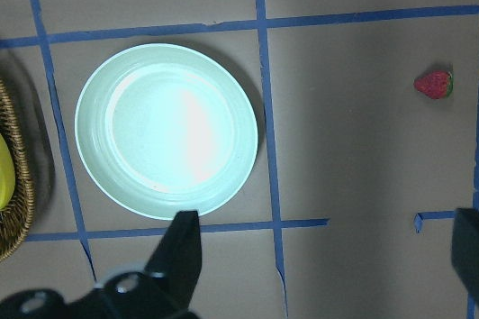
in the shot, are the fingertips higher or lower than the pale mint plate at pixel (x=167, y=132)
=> lower
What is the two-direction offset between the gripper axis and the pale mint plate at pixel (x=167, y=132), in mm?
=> 162 millimetres left, then 40 millimetres down
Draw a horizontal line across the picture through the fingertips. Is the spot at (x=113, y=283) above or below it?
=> below
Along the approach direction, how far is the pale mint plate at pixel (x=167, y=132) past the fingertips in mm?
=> about 306 millimetres
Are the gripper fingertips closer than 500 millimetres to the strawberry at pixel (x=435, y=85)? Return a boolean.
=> true
